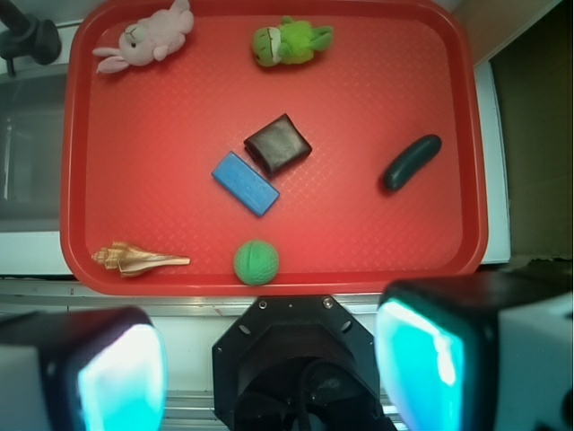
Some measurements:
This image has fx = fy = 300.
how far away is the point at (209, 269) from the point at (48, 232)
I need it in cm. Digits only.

16.8

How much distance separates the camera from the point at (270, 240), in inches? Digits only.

11.2

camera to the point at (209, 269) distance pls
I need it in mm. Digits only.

283

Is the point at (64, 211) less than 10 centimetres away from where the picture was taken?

no

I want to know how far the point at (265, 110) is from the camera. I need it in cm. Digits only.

29.2

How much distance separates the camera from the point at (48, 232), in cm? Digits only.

28.3

